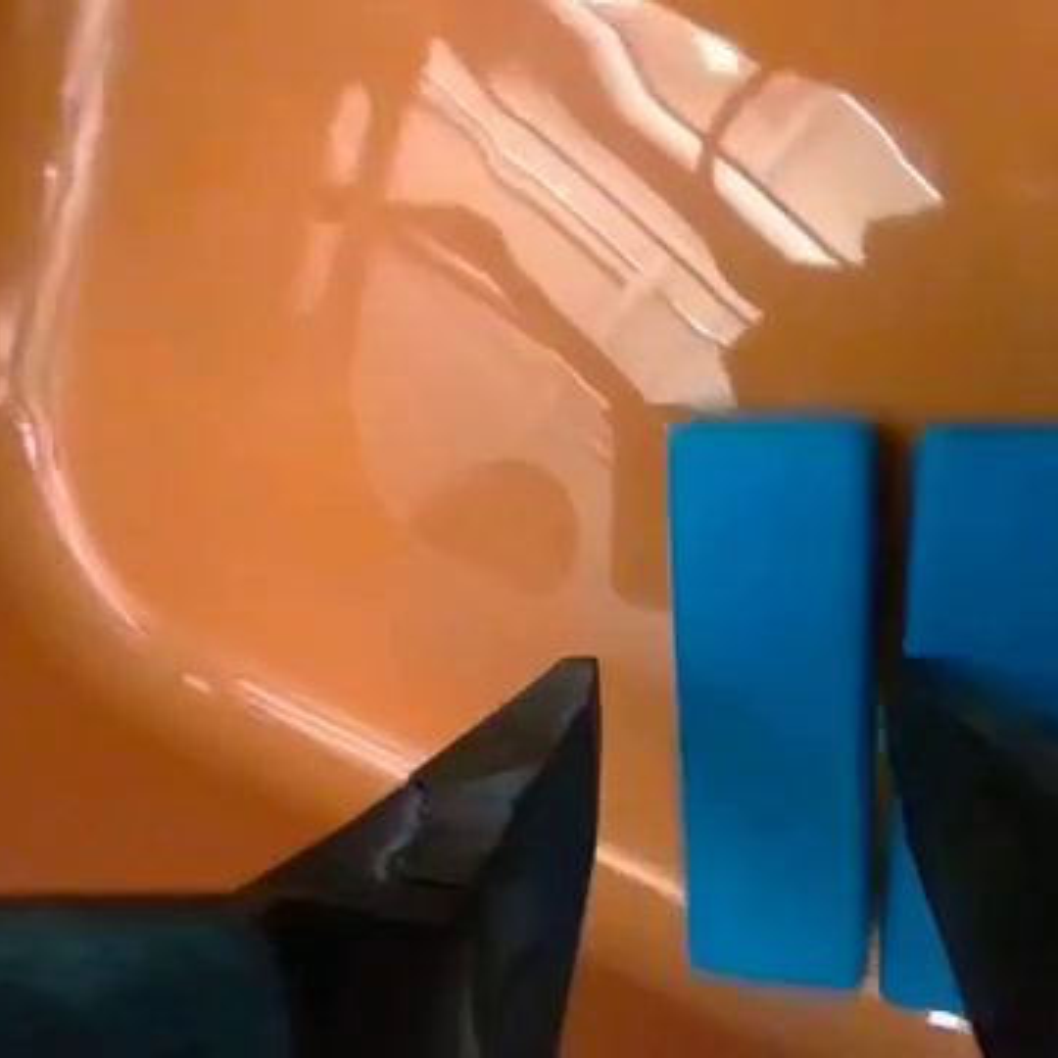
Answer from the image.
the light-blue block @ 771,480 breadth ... 2.3cm.
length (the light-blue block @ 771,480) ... 7.3cm.
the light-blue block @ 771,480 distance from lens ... 11.0cm.
